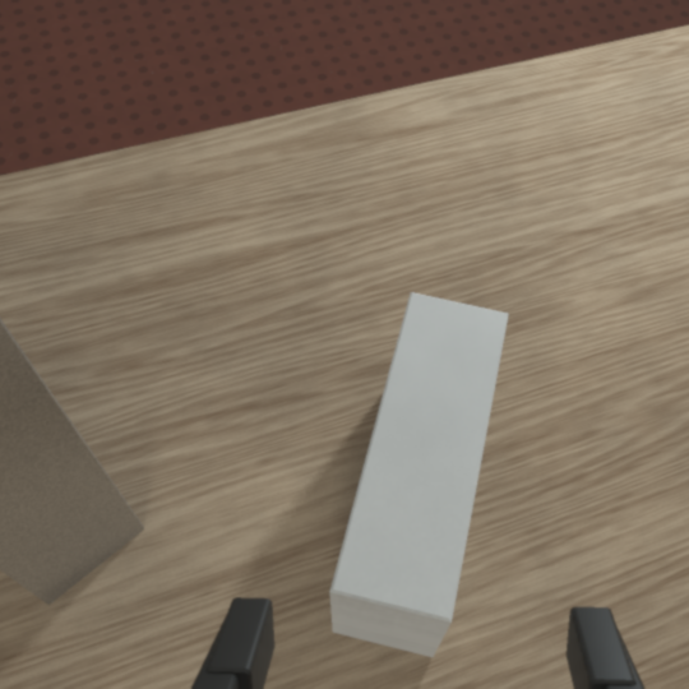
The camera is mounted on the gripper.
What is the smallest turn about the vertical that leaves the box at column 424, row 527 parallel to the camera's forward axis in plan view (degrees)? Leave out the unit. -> 15
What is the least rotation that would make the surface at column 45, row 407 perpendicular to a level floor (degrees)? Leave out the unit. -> 0
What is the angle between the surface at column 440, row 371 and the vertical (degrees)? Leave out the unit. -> 90
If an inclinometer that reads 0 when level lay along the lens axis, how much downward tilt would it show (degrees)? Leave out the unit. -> 59
